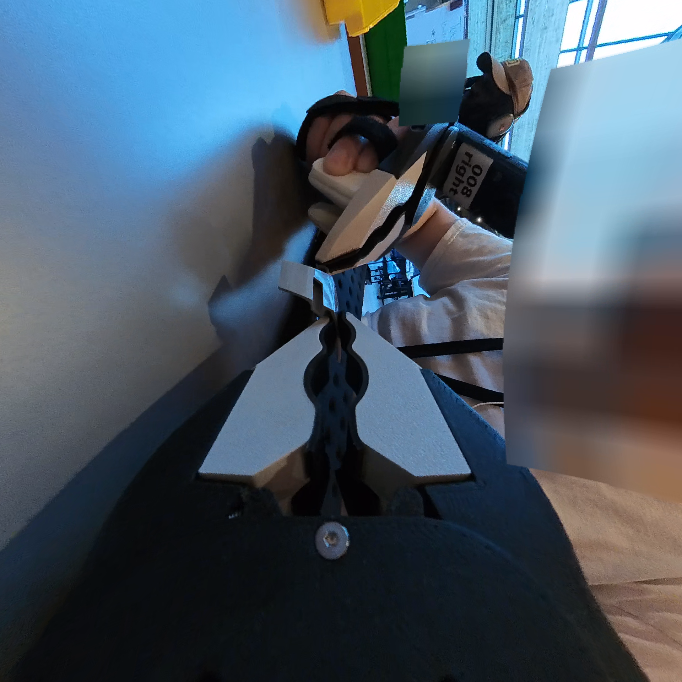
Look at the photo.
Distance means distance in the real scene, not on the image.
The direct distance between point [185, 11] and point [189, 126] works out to 53 millimetres.
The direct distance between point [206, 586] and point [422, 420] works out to 57 millimetres.
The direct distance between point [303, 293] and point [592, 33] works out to 7471 millimetres.
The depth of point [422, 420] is 77 millimetres.
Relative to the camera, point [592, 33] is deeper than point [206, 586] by 4367 millimetres.
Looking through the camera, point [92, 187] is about 79 millimetres away.
